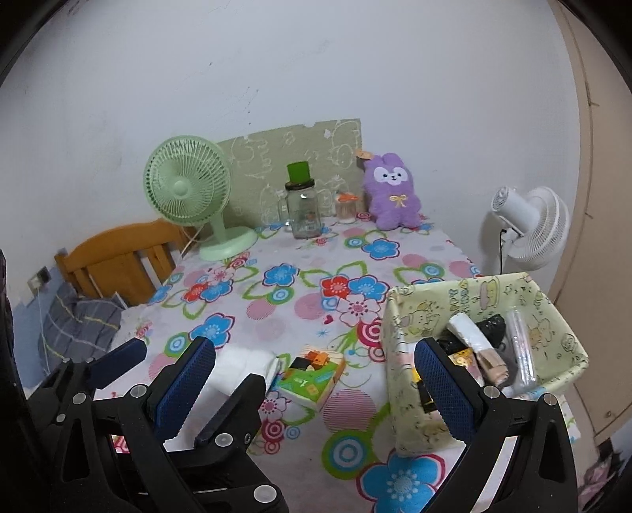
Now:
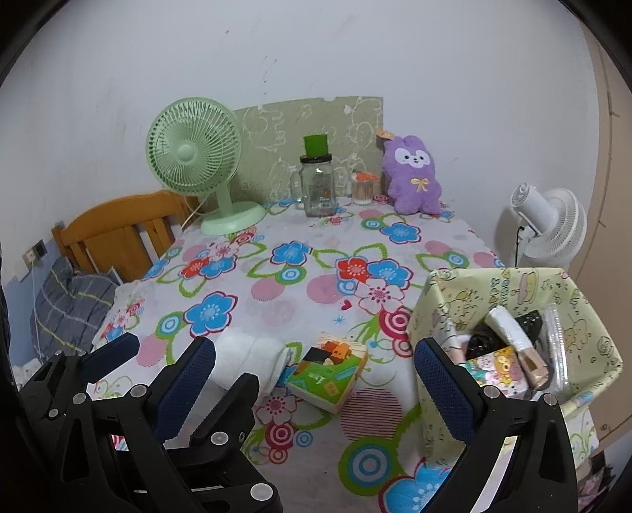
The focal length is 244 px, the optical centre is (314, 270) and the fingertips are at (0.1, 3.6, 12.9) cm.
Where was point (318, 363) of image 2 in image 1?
[302, 369]
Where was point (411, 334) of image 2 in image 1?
[382, 341]
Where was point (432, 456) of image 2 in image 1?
[396, 444]
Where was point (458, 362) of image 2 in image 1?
[403, 364]
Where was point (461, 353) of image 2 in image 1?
[407, 356]
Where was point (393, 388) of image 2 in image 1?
[368, 389]
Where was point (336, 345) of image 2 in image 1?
[317, 354]
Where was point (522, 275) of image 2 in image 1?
[481, 283]
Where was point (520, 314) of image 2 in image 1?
[484, 318]
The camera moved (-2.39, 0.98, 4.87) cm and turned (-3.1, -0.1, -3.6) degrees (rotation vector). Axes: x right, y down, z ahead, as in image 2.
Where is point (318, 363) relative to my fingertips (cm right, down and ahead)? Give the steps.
Same point in image 1: (302, 369)
Lens distortion: too large to triangulate
Depth ≈ 21.9 cm
Right of the camera ≈ 0.4 cm
Down from the camera ≈ 8.8 cm
From the fingertips = (right, down, depth) − fingertips = (0.4, 8.8, 21.9) − (0.1, 3.6, 12.9) = (0.3, 5.2, 9.0) cm
Between the fingers? no
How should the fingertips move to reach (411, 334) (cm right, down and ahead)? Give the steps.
Same point in image 1: (382, 341)
Lens distortion: too large to triangulate
Depth ≈ 23.8 cm
Right of the camera ≈ 10.3 cm
Down from the camera ≈ 6.7 cm
From the fingertips = (right, down, depth) − fingertips = (10.3, 6.7, 23.8) − (0.1, 3.6, 12.9) = (10.2, 3.1, 10.9) cm
Between the fingers? no
